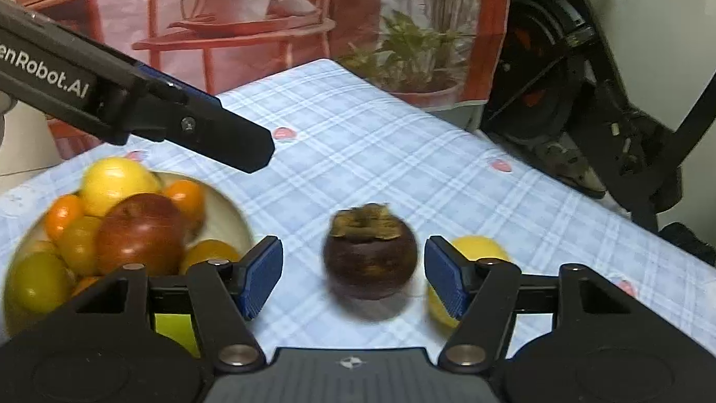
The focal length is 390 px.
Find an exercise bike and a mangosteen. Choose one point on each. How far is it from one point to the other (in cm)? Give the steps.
Exercise bike: pixel (557, 82), depth ≈ 99.5 cm
Mangosteen: pixel (369, 251), depth ≈ 21.6 cm
Difference in the image plane ≈ 63.6 cm
Depth difference = 99.5 - 21.6 = 77.9 cm
Straight-line distance = √(difference in the image plane² + depth difference²) = √(63.6² + 77.9²) = 100.6 cm
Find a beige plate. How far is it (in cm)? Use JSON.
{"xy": [225, 223], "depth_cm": 26.7}
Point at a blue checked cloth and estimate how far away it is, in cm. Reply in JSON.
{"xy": [355, 146], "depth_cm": 39.0}
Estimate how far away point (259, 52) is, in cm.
87.7
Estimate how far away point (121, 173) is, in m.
0.248
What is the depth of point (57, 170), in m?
0.325
